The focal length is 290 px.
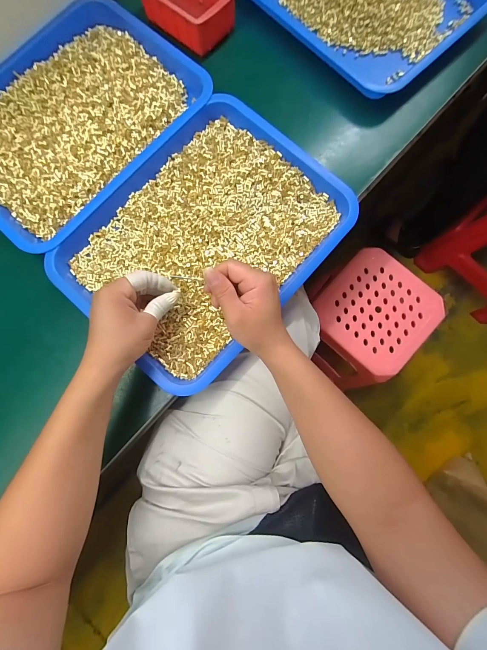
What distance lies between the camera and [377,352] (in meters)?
0.75

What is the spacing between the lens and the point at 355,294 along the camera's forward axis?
2.541ft

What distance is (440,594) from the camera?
0.770 feet

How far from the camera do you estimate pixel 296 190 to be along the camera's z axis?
17.20 inches

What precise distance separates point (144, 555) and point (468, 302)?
1.36 m

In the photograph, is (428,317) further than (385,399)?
No

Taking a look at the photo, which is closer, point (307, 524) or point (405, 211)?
point (307, 524)

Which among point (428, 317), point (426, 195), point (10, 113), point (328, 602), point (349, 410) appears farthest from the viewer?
point (426, 195)

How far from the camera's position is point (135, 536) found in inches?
15.13

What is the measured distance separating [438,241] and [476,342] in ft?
1.53

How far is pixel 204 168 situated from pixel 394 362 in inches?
25.01

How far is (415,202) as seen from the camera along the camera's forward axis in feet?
3.58

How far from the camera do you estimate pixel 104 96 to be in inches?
17.39

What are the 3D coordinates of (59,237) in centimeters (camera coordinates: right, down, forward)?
(-26.6, -12.7, 41.4)

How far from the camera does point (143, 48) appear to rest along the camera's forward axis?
1.545ft

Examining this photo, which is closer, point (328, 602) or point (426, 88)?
point (328, 602)

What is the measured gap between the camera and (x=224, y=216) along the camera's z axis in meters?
0.43

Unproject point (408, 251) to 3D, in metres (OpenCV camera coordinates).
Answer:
(0.689, -0.306, 1.202)

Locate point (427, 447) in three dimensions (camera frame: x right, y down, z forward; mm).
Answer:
(720, 481, 1123)

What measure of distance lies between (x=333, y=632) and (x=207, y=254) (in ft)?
1.36

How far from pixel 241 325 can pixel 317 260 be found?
16.8cm

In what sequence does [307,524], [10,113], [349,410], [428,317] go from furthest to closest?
[428,317], [10,113], [307,524], [349,410]

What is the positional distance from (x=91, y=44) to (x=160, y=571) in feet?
2.58
